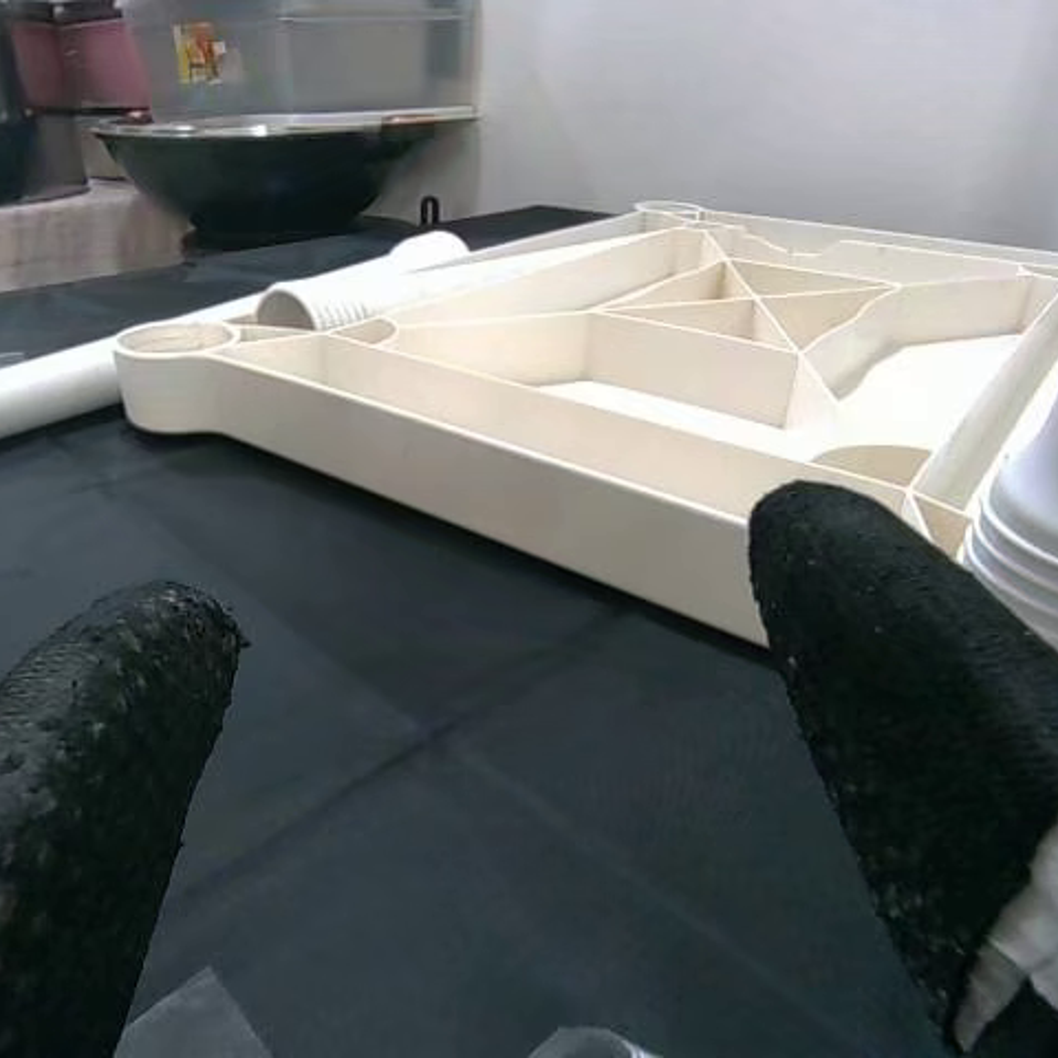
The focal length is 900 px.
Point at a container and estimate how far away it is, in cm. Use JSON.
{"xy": [221, 56], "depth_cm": 92.4}
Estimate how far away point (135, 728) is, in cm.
7.5
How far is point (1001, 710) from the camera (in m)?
0.062
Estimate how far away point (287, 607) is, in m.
0.281
